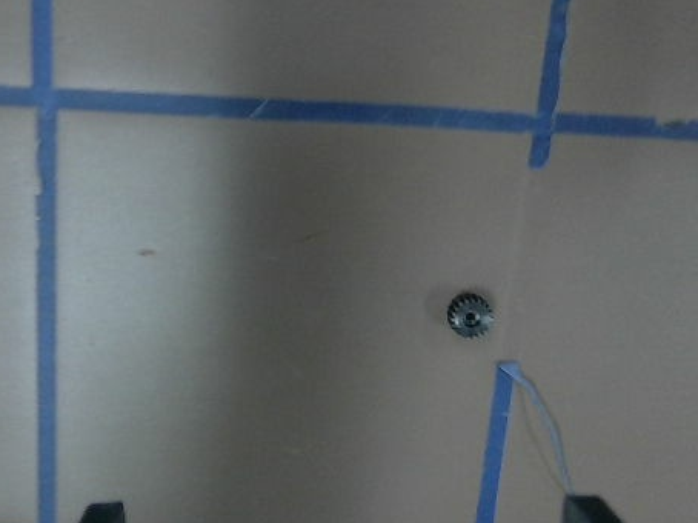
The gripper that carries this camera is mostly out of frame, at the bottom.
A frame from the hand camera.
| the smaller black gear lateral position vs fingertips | Right: 3.2 inches. |
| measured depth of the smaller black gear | 14.3 inches. |
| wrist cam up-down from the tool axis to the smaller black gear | Up: 0.3 inches. |
